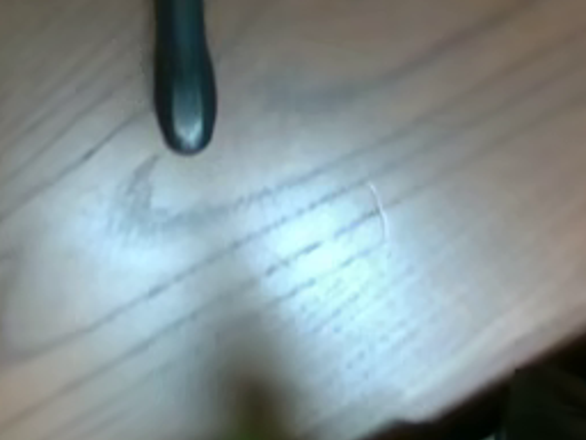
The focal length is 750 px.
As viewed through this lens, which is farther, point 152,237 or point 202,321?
point 202,321

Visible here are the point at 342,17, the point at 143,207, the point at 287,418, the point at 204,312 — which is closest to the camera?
the point at 342,17

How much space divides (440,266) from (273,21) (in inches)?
5.38

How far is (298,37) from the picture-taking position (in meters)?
0.284

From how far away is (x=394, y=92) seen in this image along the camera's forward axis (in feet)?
0.996

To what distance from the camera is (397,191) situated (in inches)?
12.82

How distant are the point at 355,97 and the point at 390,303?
0.102m

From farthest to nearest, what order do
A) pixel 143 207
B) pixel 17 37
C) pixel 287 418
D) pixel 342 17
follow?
pixel 287 418
pixel 143 207
pixel 342 17
pixel 17 37

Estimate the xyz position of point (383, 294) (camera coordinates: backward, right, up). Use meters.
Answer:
(-0.351, 0.038, -0.032)

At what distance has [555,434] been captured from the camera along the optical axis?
0.302ft

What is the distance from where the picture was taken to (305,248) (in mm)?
331

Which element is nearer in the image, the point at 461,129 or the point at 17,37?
the point at 17,37

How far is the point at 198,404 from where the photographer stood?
36.3 cm

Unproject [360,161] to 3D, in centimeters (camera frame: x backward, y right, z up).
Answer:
(-31.5, 2.6, 2.4)

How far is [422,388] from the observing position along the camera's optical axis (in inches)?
15.06

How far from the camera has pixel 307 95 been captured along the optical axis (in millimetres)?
296

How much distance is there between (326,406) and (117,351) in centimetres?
10.6

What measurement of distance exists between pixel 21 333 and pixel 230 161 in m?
0.124

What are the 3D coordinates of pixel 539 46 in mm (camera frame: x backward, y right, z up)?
(-307, 93, 68)

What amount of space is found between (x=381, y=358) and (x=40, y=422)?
165 millimetres

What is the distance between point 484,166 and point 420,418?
136mm

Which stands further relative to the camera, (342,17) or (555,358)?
(555,358)

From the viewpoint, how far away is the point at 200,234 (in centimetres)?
31.8
